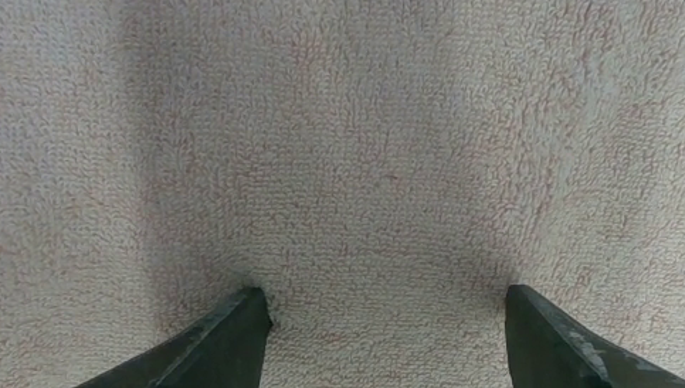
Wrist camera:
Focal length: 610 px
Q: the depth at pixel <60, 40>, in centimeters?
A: 12.9 cm.
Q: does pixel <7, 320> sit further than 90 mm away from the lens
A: Yep.
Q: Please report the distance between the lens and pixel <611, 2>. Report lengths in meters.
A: 0.132 m.
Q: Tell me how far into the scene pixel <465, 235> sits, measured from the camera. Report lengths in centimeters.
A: 14.8 cm.
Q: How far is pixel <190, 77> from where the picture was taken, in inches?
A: 5.2 in.
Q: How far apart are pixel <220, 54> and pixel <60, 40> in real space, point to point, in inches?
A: 1.2 in.
